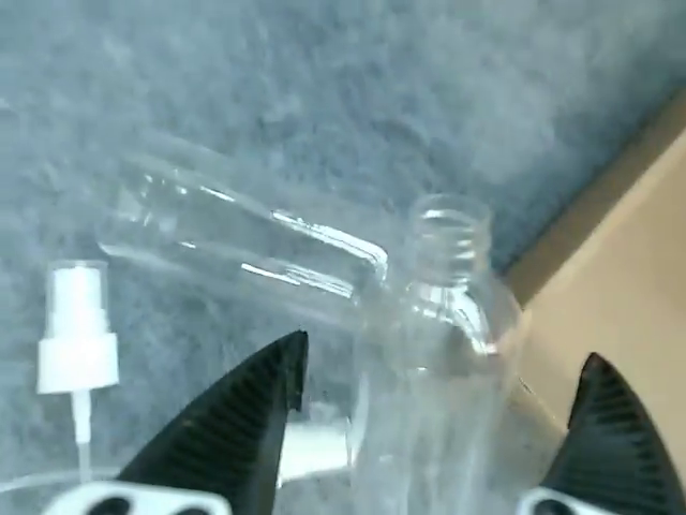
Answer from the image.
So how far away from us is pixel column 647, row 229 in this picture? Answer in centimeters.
18.5 cm.
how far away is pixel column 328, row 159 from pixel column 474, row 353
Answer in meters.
0.085 m.
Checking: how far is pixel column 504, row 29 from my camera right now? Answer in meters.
0.186 m.
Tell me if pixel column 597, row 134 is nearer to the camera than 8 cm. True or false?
False.
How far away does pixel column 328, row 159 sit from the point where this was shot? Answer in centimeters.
17.8 cm.
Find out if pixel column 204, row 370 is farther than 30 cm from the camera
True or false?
False.
